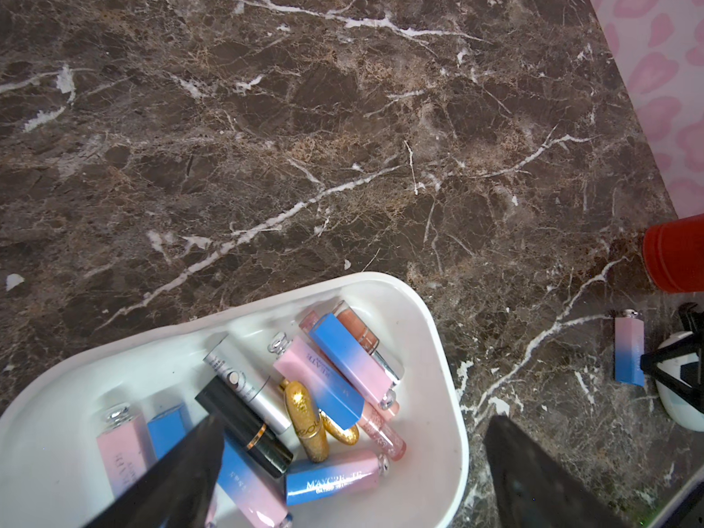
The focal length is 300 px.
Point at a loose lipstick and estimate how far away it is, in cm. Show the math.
Position in the image: (628, 352)
Edges: (629, 309), (629, 384)
Apparent size = 384 - 309 = 75 px
Actual size ≈ 8.3 cm
Depth = focal length * actual size / apparent size = 300 * 8.3 / 75 = 33.2 cm
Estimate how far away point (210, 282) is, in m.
0.234
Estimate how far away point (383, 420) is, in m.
0.245
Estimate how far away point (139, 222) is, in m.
0.226
